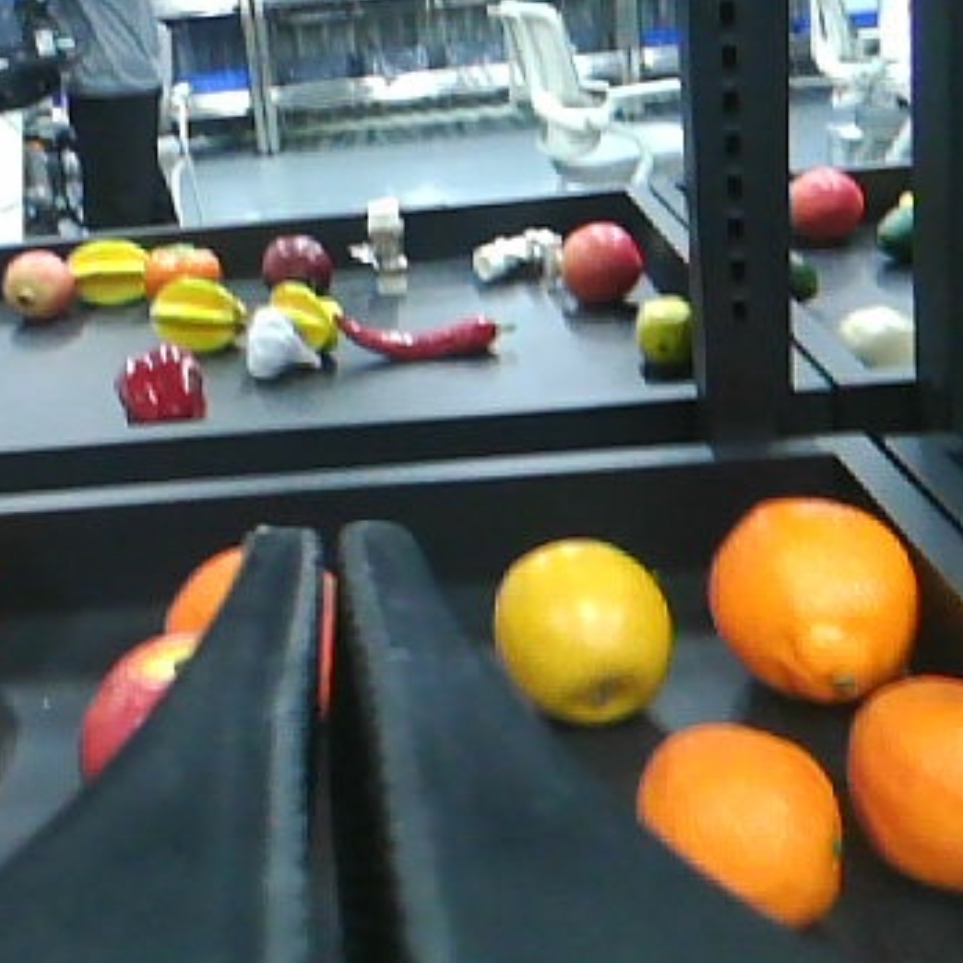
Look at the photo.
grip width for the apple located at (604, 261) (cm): 7.3
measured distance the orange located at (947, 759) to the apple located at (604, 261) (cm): 79.5
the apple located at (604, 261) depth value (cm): 128.8
